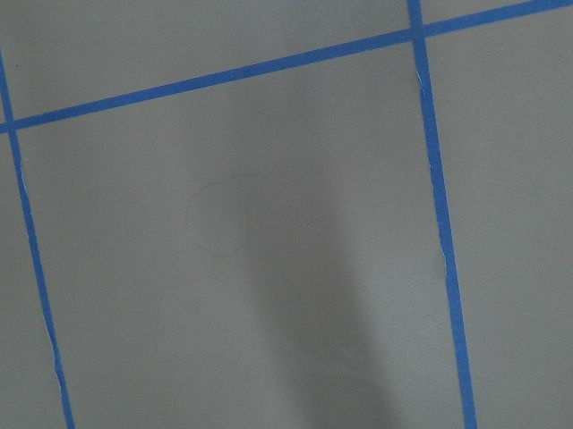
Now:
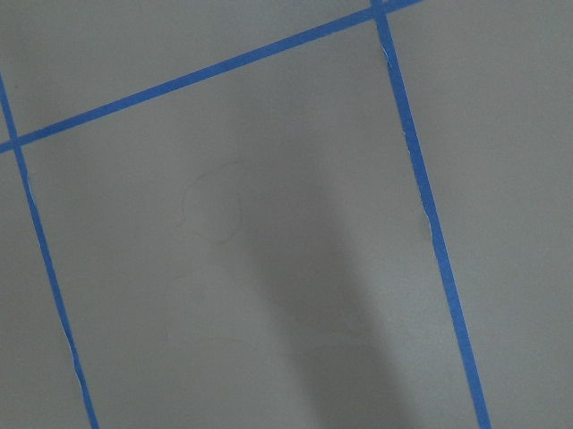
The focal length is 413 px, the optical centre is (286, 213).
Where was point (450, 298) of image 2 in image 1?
[457, 341]
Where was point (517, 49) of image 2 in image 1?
[558, 92]
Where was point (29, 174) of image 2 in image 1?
[23, 161]
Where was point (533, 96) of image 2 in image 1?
[568, 143]
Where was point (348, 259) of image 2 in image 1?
[356, 289]
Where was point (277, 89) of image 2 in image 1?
[299, 103]
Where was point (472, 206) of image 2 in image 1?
[491, 250]
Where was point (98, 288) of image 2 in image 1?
[87, 289]
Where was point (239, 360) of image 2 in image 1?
[230, 379]
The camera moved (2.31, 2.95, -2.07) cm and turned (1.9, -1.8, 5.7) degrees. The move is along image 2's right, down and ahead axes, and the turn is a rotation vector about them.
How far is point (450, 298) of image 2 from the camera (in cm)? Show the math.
Same point in image 1: (457, 341)
Lens distortion: small
Corrected for the turn = (457, 341) rotated by (-1.9, 1.8, -5.7) degrees = (487, 339)
Parallax in y = 339 - 298 = 41 px
Pixels from centre = 339 - 213 = 126 px
Depth = (focal length * move down - pixels from centre * move ahead) / parallax = (413 * 2.95 - 126 * (-2.07)) / 41 = (1218.35 - (-260.82)) / 41 = 1479.17 / 41 = 36.1 cm
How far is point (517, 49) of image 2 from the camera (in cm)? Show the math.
Same point in image 1: (558, 92)
Lens distortion: small
Corrected for the turn = (558, 92) rotated by (-1.9, 1.8, -5.7) degrees = (561, 77)
Parallax in x = 561 - 517 = 44 px
Pixels from centre = 561 - 286 = 275 px
Depth = (focal length * move right - pixels from centre * move ahead) / parallax = (413 * 2.31 - 275 * (-2.07)) / 44 = (954.03 - (-569.25)) / 44 = 1523.28 / 44 = 34.6 cm
